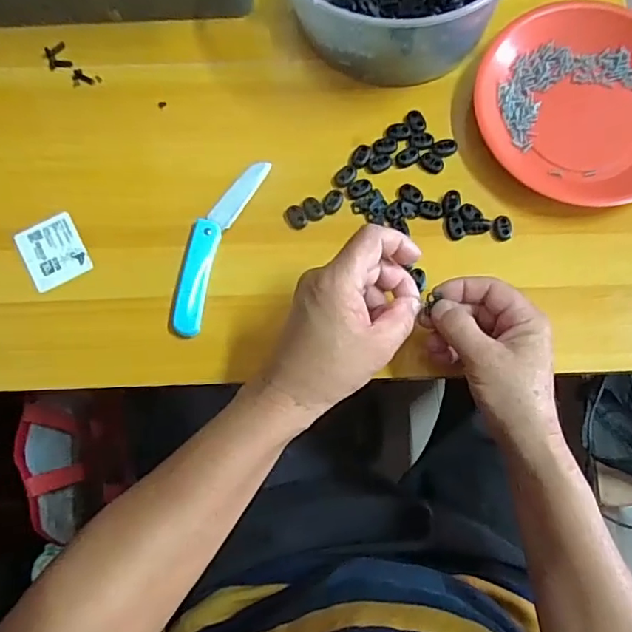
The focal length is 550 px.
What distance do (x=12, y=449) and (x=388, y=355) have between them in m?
0.599

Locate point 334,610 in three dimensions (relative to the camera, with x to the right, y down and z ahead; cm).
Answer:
(1.5, 21.0, 37.2)

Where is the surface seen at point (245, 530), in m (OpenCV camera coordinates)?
(-0.058, 0.188, 0.475)

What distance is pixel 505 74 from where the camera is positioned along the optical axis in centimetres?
49.4

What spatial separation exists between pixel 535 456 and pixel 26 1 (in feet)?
1.945

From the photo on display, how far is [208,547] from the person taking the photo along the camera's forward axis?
0.360 meters

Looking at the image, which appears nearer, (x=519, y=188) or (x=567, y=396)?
(x=519, y=188)

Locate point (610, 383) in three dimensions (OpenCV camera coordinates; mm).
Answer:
(387, 88, 664)

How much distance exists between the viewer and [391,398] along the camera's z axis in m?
0.947

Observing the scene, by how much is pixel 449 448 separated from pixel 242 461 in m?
0.287

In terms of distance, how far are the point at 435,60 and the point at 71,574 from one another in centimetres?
47.1

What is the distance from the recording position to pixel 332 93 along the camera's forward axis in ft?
1.746

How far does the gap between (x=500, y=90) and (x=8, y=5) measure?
0.454m

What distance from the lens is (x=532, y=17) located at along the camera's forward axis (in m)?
0.491

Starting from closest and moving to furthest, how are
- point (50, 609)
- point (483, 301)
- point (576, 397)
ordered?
point (50, 609), point (483, 301), point (576, 397)

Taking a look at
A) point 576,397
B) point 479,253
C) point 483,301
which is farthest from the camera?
point 576,397

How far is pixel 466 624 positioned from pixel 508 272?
288mm

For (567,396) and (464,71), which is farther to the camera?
(567,396)

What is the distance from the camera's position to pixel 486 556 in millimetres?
484

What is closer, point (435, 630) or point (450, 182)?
point (435, 630)

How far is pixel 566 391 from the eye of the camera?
683mm

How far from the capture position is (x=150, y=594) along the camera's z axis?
0.338 metres

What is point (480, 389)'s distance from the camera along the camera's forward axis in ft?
1.188
